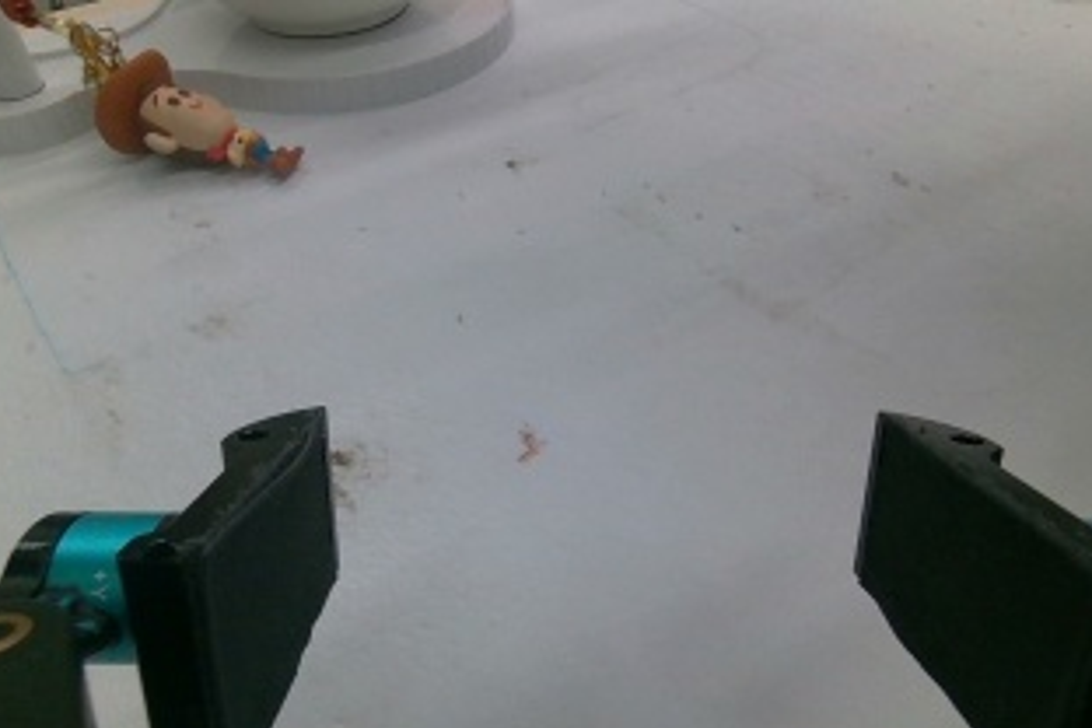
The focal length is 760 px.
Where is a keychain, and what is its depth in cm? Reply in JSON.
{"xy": [155, 117], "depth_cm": 28.6}
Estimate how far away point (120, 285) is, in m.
0.25
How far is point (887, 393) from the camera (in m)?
0.22
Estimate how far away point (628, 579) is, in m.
0.18
